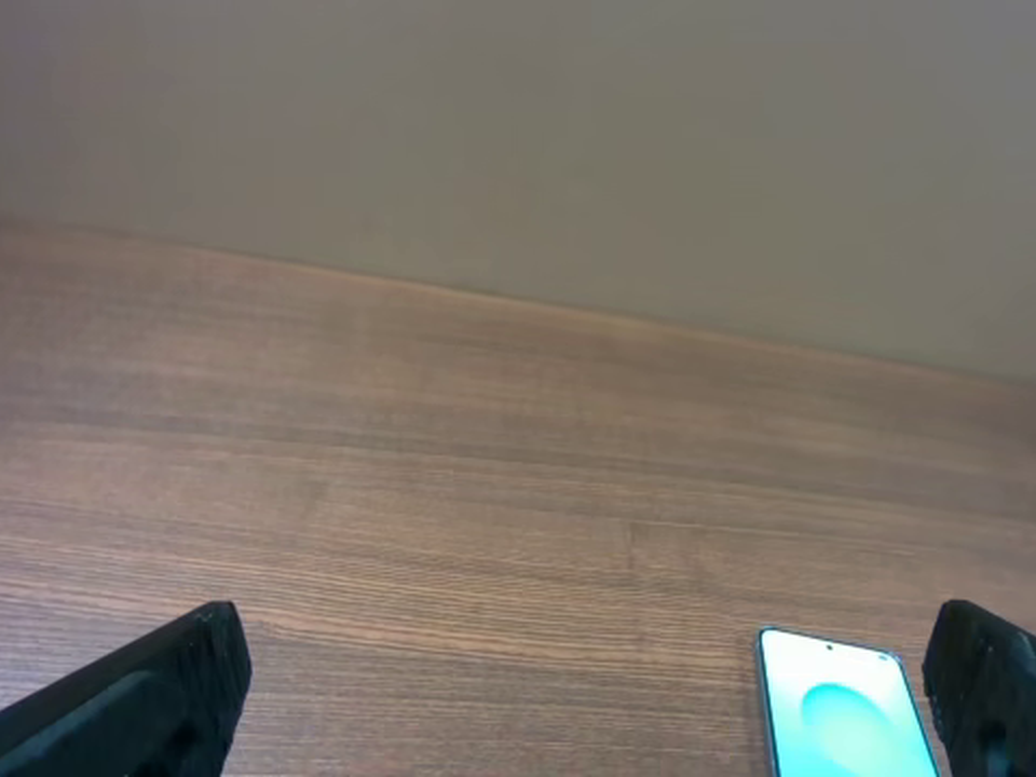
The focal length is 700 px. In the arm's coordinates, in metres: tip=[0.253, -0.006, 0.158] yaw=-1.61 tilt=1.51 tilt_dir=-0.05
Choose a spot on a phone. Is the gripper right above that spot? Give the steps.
Phone: at (838, 700)
Where the gripper would land: below the image
Gap right in the image: about 0.147 m
Gap up in the image: about 0.134 m
Image right, in the arm's axes = (cos(yaw), sin(yaw)) = (cos(-1.61), sin(-1.61)) = (-0.039, -0.999)
Image up, in the arm's axes = (-sin(yaw), cos(yaw)) = (0.999, -0.039)
Move = gap right * image right + gap up * image up = 0.147 * (-0.039, -0.999) + 0.134 * (0.999, -0.039) = (0.128, -0.152) m
Target = tip + move = (0.253, -0.006) + (0.128, -0.152) = (0.381, -0.158) m
Distance to move = sqrt(0.128^2 + (-0.152)^2) = 0.199 m
Lined up (within 0.02 m)? 0.199 >= 0.02, so no
